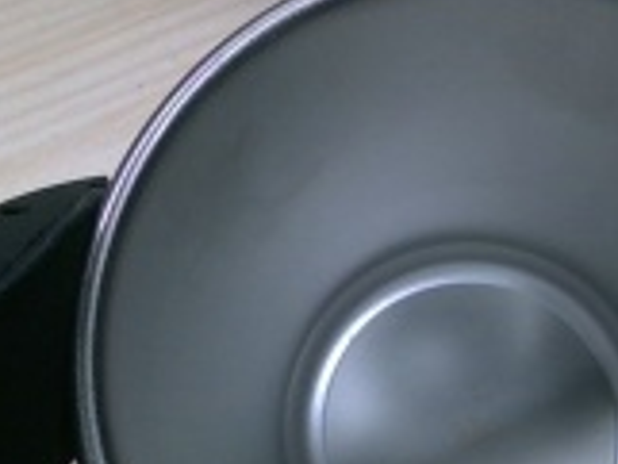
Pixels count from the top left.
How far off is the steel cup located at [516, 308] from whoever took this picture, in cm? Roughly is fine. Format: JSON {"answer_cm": 12}
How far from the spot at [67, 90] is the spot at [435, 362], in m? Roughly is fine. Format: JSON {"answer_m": 0.14}
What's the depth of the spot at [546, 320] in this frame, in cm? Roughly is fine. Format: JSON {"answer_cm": 11}
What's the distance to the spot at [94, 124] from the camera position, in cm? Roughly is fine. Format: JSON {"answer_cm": 21}
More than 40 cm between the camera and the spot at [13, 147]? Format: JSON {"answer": false}
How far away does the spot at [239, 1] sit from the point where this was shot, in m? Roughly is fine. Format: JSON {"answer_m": 0.22}
